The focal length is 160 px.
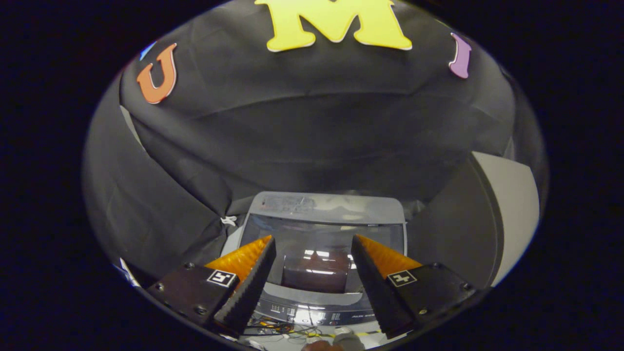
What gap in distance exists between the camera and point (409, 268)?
0.255 feet

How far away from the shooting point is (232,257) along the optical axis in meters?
0.095

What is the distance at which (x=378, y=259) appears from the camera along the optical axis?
0.329 ft
